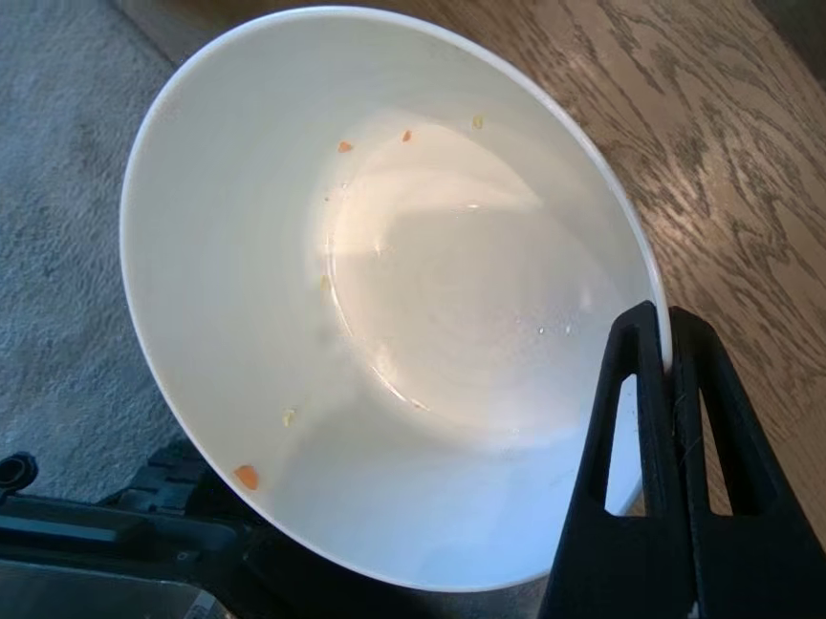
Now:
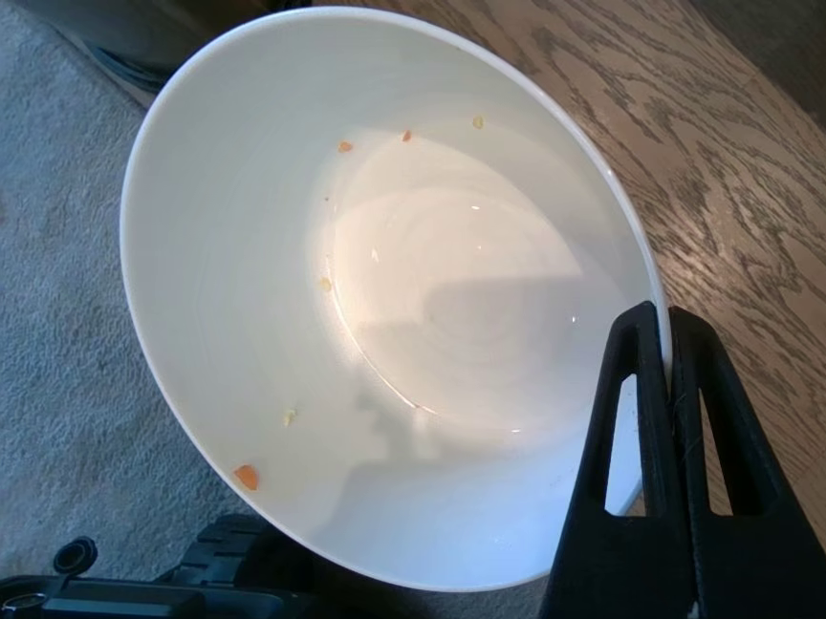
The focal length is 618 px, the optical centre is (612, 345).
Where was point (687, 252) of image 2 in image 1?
[679, 212]
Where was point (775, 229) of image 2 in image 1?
[770, 197]
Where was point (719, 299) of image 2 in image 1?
[706, 263]
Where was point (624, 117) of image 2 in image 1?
[628, 61]
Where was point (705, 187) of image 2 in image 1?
[703, 146]
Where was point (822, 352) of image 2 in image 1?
[803, 327]
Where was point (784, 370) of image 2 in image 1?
[763, 341]
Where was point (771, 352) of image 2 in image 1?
[753, 321]
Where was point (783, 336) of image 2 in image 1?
[766, 307]
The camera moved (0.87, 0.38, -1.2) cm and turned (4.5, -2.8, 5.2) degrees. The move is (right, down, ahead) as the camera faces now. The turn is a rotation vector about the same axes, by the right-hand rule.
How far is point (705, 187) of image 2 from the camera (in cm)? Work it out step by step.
In image 1: (703, 146)
Lens distortion: small
Without the rotation = (703, 146) rotated by (-4.5, 2.8, -5.2) degrees = (716, 188)
Parallax in x = 716 - 705 = 11 px
Pixels from centre = 716 - 612 = 104 px
Depth = (focal length * move right - pixels from centre * move ahead) / parallax = (618 * 0.87 - 104 * (-1.2)) / 11 = (537.66 - (-124.8)) / 11 = 662.46 / 11 = 60.2 cm
